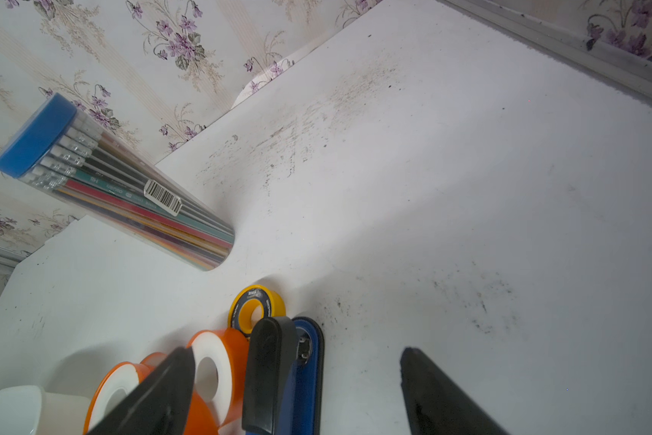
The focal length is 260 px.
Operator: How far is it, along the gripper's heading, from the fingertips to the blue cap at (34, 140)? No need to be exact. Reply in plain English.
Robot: Along the gripper's pointing direction, the blue cap at (34, 140) lies ahead of the fingertips by 0.11 m.
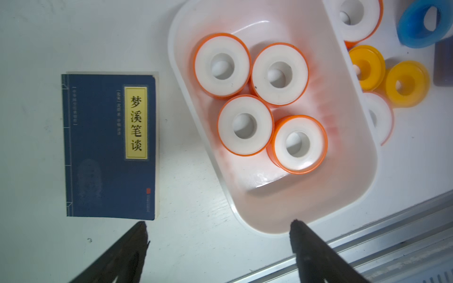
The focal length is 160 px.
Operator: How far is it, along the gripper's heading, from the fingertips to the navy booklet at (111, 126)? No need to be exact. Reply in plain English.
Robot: Along the gripper's pointing direction, the navy booklet at (111, 126) lies ahead of the fingertips by 0.14 m.
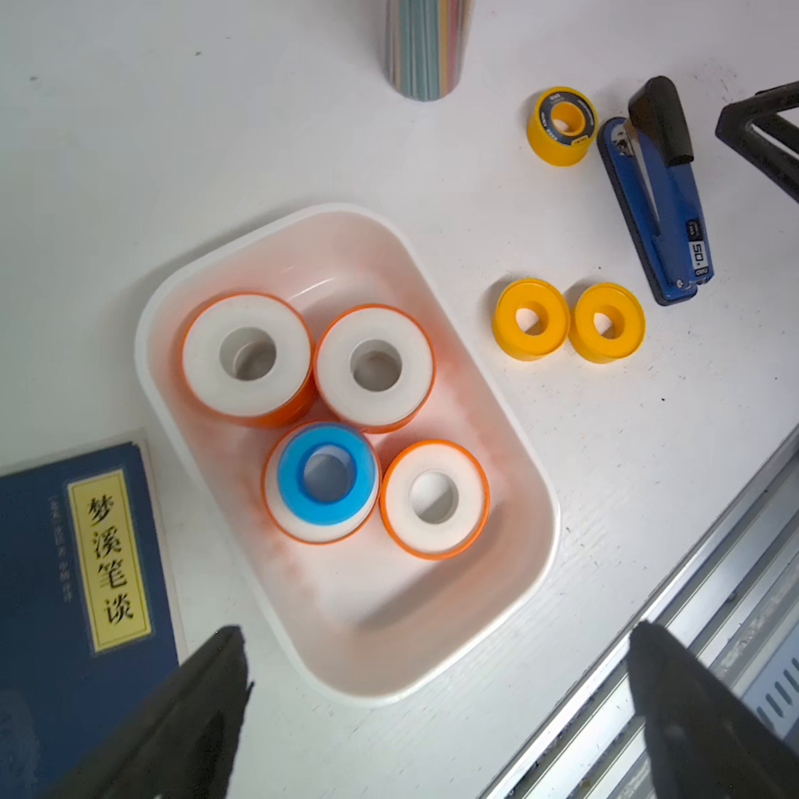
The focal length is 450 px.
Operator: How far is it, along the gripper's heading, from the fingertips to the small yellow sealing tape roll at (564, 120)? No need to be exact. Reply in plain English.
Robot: Along the gripper's pointing direction, the small yellow sealing tape roll at (564, 120) lies ahead of the fingertips by 0.37 m.
